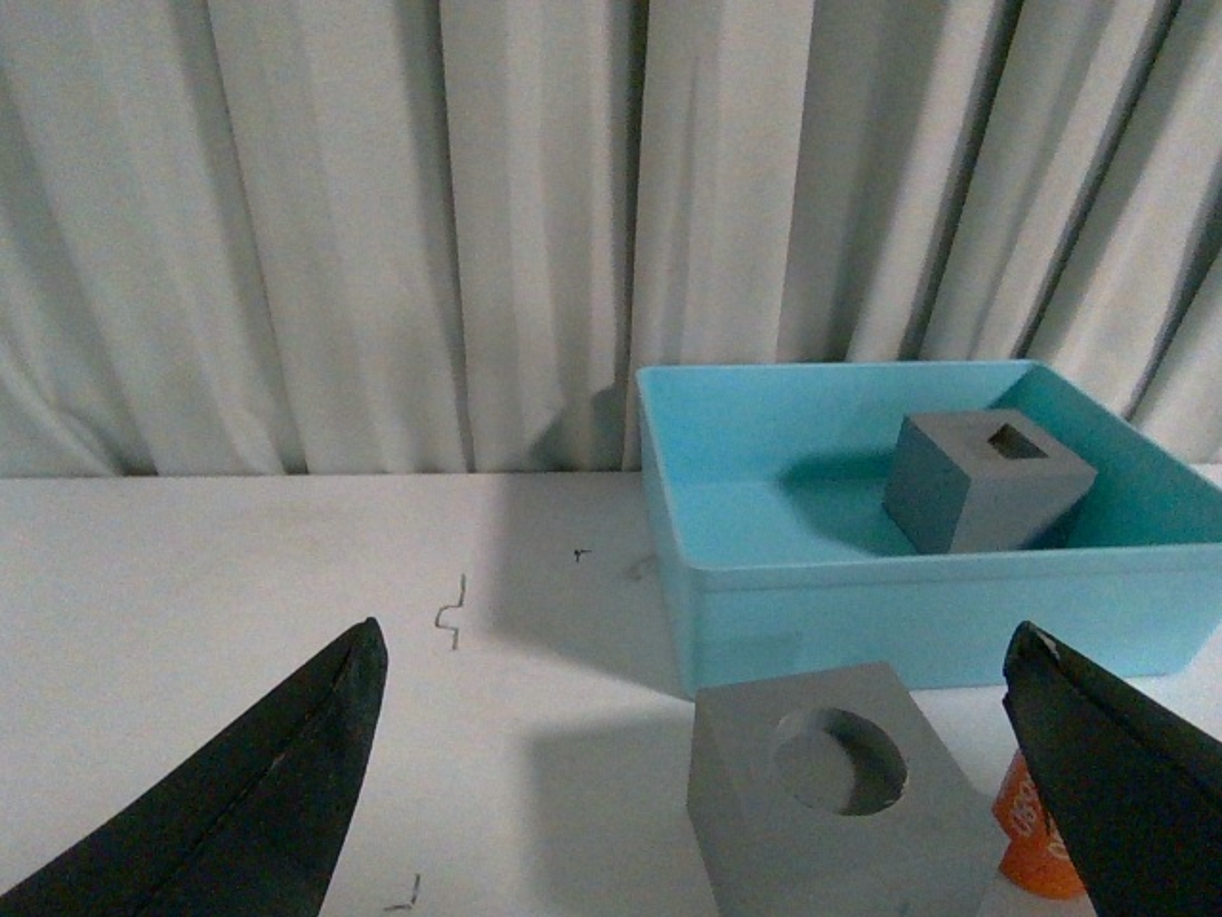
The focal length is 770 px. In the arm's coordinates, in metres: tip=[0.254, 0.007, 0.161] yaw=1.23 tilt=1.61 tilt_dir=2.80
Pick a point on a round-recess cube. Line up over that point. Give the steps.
Round-recess cube: pixel (841, 791)
Where the gripper would land: below the image
Error right in the image ≈ 0.087 m
Error up in the image ≈ 0.124 m
Image right, in the arm's axes = (cos(yaw), sin(yaw)) = (cos(1.23), sin(1.23)) = (0.334, 0.942)
Image up, in the arm's axes = (-sin(yaw), cos(yaw)) = (-0.942, 0.334)
Move = error right · image right + error up · image up = 0.087 · (0.334, 0.942) + 0.124 · (-0.942, 0.334) = (-0.088, 0.123) m
Target = tip + move = (0.254, 0.007) + (-0.088, 0.123) = (0.166, 0.130) m
Distance to move = √((-0.088)² + 0.123²) = 0.151 m
Lined up before moving (within 0.02 m)? 0.151 ≥ 0.02, so no
